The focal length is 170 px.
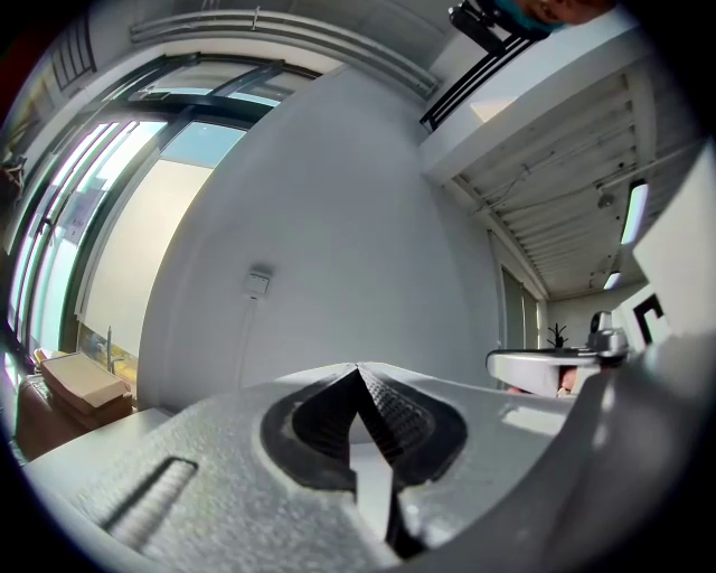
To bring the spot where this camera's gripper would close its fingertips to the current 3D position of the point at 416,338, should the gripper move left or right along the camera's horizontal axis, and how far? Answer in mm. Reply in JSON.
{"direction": "right", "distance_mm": 290}

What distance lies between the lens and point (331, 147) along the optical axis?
811 mm

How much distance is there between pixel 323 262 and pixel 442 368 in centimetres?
86.3

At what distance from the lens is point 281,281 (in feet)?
1.91

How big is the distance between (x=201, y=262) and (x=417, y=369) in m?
1.03

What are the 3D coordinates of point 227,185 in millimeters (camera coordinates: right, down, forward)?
(-531, -398, 535)

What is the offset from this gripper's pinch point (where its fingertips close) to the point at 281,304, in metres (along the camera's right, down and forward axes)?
(-0.277, 0.028, 0.456)

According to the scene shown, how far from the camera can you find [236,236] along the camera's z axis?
1.748 ft

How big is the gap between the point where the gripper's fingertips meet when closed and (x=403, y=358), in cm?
72.7

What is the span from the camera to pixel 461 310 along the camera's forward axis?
102.4 cm

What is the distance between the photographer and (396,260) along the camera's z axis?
0.84 m

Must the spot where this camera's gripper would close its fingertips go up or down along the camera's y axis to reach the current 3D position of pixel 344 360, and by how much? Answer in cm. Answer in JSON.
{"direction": "down", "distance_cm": 25.2}

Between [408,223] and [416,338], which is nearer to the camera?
[416,338]

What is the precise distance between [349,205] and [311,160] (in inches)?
12.42

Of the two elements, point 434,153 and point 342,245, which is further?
point 434,153

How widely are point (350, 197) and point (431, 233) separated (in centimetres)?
57.5

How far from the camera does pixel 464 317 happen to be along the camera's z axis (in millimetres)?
1031

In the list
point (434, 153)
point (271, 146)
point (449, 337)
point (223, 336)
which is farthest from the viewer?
point (434, 153)

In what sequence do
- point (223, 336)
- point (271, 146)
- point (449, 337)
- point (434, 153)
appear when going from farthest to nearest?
point (434, 153) > point (449, 337) > point (271, 146) > point (223, 336)

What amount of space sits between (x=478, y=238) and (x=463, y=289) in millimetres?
687

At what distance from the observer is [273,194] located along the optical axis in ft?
2.04

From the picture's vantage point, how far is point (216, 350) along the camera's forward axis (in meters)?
0.43

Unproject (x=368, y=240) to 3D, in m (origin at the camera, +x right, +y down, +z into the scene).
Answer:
(0.054, -0.201, 0.788)

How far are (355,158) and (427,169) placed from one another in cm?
64.5

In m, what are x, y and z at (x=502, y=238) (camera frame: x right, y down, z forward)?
(1.805, -0.536, 1.677)

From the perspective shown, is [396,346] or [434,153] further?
[434,153]

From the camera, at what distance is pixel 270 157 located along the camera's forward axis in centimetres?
63.8
